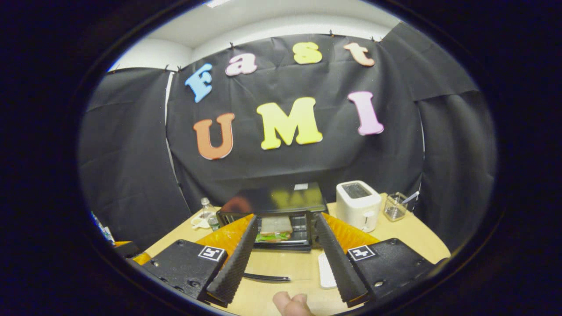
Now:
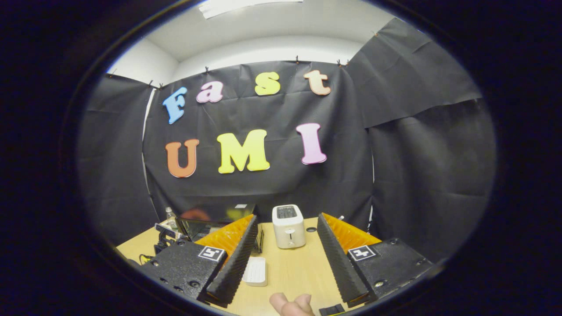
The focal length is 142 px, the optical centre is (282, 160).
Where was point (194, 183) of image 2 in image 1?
[232, 163]
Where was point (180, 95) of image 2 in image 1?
[205, 72]
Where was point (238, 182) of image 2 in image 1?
[286, 159]
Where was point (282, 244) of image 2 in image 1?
hidden
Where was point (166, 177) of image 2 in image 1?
[196, 160]
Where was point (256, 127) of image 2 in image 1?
[302, 95]
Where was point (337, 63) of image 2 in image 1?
[371, 39]
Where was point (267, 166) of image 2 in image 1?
[319, 137]
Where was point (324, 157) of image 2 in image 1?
[381, 127]
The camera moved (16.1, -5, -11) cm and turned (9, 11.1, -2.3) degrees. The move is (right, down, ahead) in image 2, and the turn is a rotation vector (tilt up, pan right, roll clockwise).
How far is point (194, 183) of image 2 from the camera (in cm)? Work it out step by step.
Same point in image 1: (232, 163)
Lens distortion: too large to triangulate
Depth by eye ≈ 83.9 cm
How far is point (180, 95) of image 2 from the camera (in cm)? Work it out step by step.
Same point in image 1: (205, 72)
Lens distortion: too large to triangulate
Depth by eye ≈ 82.6 cm
